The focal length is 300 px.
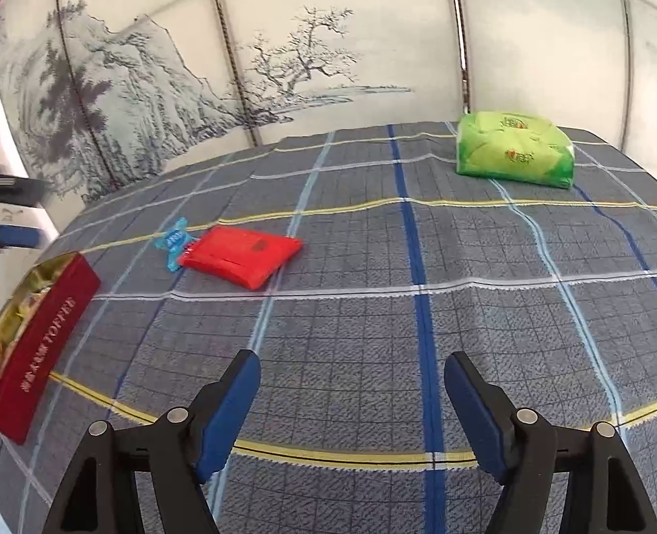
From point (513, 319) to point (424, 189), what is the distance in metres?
0.17

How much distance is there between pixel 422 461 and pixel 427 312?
8.9 centimetres

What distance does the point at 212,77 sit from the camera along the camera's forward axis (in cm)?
57.0

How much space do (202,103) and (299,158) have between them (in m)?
0.40

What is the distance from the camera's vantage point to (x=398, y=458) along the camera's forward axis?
11.3 centimetres

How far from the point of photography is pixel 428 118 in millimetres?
572

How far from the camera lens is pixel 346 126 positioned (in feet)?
2.02

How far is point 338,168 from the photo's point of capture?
0.37 metres

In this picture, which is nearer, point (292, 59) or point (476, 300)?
point (476, 300)

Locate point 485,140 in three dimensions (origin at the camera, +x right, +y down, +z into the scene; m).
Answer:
(0.159, -0.132, 0.261)

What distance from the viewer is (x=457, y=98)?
0.53 meters

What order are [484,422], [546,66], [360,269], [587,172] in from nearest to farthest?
[484,422] → [360,269] → [587,172] → [546,66]

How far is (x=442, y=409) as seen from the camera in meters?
0.13

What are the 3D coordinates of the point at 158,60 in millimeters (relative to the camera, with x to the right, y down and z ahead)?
(-430, -507, 524)

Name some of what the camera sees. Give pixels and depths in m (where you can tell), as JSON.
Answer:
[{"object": "toffee tin", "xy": [42, 334]}, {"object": "red packet", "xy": [240, 256], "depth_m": 0.239}]

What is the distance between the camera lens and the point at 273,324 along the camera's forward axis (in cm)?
19.3

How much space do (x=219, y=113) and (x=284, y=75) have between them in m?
0.19
